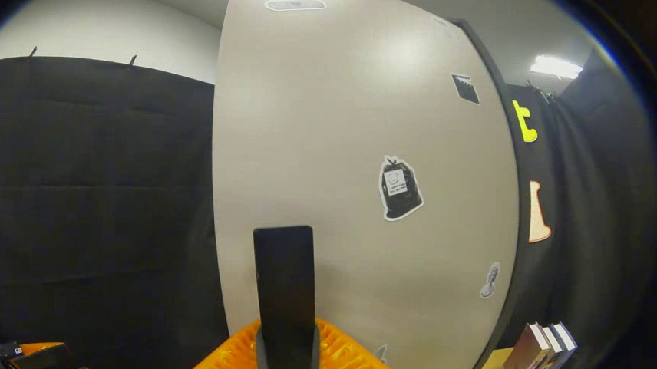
Operator: depth from camera for the spot at pixel (414, 245)
In inches, please. Answer in JSON.
Robot: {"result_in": 5.6}
Operator: Looking at this photo, would you say the handle at (283, 289) is nearer to the camera than the door at (348, 120)? Answer in JSON.
Robot: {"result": true}
Operator: Give me the depth of the spot at pixel (356, 247). In inches, please. Answer in JSON.
Robot: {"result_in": 5.8}
Operator: So how far away from us is the spot at pixel (476, 143) in this picture? In inches, please. Answer in JSON.
Robot: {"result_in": 5.7}
Operator: What's the z-distance of the spot at pixel (231, 344) from the camera? In inches, please. Answer in JSON.
Robot: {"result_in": 3.5}
Operator: Estimate depth: the spot at pixel (351, 256). In inches, please. Answer in JSON.
Robot: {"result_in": 5.8}
Operator: Check whether the distance from the camera to the spot at pixel (416, 120) is below 3.1 in. Answer in JSON.
Robot: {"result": false}
Operator: Work out how far the door at (348, 120) is from the handle at (283, 289). In inches, please. Answer in JSON.
Robot: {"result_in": 4.8}
